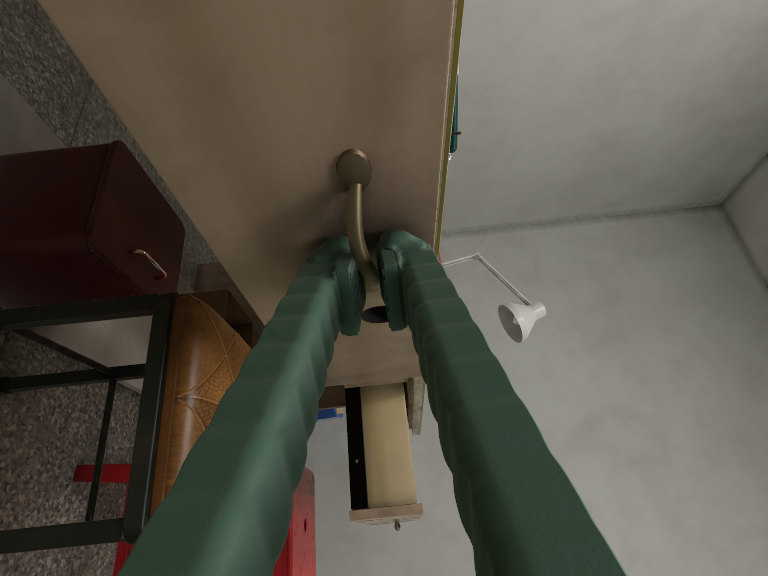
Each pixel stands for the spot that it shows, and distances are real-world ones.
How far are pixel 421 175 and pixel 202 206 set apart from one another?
0.10 m

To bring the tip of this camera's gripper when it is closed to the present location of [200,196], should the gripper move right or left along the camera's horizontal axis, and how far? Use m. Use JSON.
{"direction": "left", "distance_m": 0.072}

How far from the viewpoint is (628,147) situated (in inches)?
85.27

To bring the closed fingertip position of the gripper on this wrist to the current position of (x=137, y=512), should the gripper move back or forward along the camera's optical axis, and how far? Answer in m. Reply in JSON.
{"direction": "forward", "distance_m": 0.225}

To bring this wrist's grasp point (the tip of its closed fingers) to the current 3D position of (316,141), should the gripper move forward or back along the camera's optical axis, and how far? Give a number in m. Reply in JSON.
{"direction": "back", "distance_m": 0.060}

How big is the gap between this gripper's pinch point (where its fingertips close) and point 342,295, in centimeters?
3.8

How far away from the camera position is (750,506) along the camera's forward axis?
6.268 feet

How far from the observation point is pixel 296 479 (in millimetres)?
118

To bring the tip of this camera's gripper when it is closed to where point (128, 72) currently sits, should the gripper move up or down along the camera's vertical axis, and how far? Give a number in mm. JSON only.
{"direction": "up", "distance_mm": 61}

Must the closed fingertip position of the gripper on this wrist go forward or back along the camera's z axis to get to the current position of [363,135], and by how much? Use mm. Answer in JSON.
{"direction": "back", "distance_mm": 60}

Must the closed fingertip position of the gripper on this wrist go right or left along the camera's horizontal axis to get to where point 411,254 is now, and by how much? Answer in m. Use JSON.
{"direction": "right", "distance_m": 0.019}

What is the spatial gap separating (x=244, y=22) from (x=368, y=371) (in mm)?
327

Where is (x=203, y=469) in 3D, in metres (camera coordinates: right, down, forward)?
(-0.037, 0.037, 0.093)

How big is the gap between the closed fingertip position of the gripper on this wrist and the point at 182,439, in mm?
381

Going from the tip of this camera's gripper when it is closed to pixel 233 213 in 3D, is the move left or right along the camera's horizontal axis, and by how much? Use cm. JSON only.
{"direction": "left", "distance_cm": 6.2}

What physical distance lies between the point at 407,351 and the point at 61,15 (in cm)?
30.8

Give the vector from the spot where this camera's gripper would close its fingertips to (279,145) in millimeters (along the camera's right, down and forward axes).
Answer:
(-33, -48, -60)

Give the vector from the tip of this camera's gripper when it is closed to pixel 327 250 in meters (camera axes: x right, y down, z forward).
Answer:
(-0.021, -0.011, -0.015)

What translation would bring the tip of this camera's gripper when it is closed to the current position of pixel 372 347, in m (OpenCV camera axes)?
(-0.003, 0.055, 0.134)

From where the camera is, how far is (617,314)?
235.6 cm
